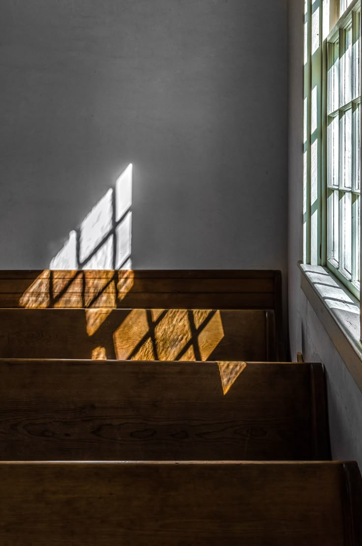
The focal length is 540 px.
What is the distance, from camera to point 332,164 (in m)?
2.34

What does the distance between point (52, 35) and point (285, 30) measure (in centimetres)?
163

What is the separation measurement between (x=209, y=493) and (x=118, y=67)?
10.9 ft

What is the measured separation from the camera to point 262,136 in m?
3.77

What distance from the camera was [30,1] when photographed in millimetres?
3832

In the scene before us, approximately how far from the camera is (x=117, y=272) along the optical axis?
3852 mm

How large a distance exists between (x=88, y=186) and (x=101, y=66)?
2.76 feet

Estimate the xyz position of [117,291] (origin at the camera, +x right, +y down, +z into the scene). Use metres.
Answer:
(-0.45, 0.13, 3.86)

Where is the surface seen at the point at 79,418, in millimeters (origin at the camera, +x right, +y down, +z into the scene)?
(-339, 488, 1811)

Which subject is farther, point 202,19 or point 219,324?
point 202,19

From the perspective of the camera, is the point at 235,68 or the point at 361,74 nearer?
the point at 361,74

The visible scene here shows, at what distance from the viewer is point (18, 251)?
3.97m

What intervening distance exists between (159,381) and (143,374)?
2.3 inches

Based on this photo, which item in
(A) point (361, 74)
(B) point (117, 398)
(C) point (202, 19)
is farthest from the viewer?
(C) point (202, 19)

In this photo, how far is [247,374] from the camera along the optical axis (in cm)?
181

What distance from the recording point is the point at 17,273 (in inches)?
155

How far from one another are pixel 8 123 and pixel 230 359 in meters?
2.46

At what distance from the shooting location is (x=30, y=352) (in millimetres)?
2791

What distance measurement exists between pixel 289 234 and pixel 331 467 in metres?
2.57

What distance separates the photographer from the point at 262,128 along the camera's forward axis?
3764 millimetres

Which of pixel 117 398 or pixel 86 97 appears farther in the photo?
pixel 86 97

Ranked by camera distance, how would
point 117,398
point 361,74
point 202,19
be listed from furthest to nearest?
1. point 202,19
2. point 117,398
3. point 361,74

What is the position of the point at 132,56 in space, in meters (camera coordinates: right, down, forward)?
(-0.34, -1.52, 3.78)
